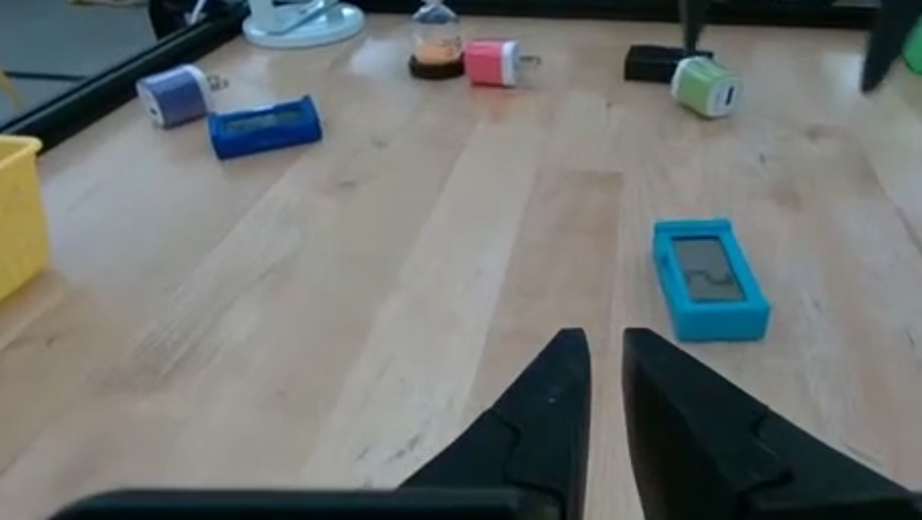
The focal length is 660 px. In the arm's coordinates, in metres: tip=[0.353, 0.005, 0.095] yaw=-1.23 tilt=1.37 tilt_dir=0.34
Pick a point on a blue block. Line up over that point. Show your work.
Blue block: pixel (728, 318)
Going straight down, the gripper lands: below the image
Offset right in the image ~ 0.062 m
Offset up in the image ~ 0.113 m
Image right, in the arm's axes = (cos(yaw), sin(yaw)) = (cos(-1.23), sin(-1.23)) = (0.334, -0.942)
Image up, in the arm's axes = (-sin(yaw), cos(yaw)) = (0.942, 0.334)
Move = offset right * image right + offset up * image up = 0.062 * (0.334, -0.942) + 0.113 * (0.942, 0.334) = (0.127, -0.021) m
Goal = tip + move = (0.353, 0.005) + (0.127, -0.021) = (0.480, -0.016) m
Distance to move = sqrt(0.127**2 + (-0.021)**2) = 0.129 m
Lined up before moving (within 0.02 m)? 0.129 >= 0.02, so no
